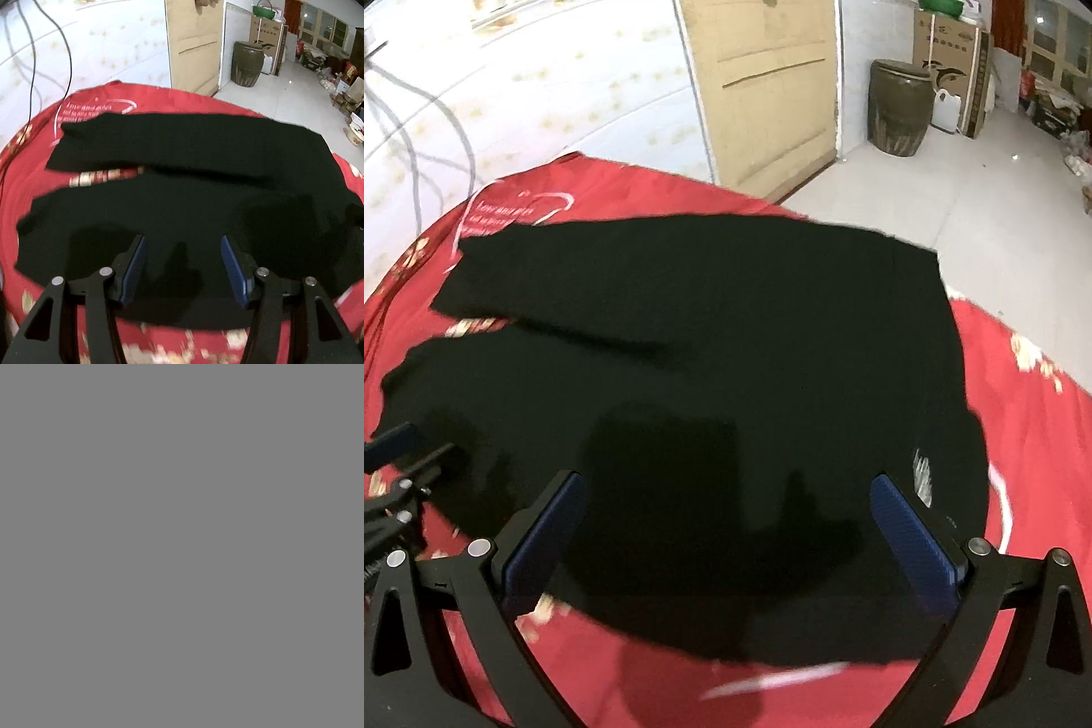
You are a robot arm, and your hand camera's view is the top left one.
Prompt: How far apart are the dark ceramic jar at <247, 65> and the spot at <222, 121> in real space, point to point? In millimetres, please. Reply in plain English.
Response: Looks like 1611 mm.

Prompt: Compared with the spot at <171, 112>, is the dark ceramic jar at <247, 65> closer to the camera?
Response: no

Prompt: depth check: the spot at <159, 166> vs the spot at <183, 46>, which is farther
Reply in plain English.
Response: That's the spot at <183, 46>.

Prompt: Camera-to-spot at <222, 121> range? In millimetres, please. Reply in plain English.
Response: Its depth is about 301 mm.

Prompt: Distance between the spot at <171, 112> and the spot at <202, 88> please
In millimetres, please. Reply in plain English.
Response: About 1092 mm, straight-line.

Prompt: nearer the camera? the spot at <202, 88> or the spot at <290, 91>
Reply in plain English.
Response: The spot at <202, 88> is the nearer one.

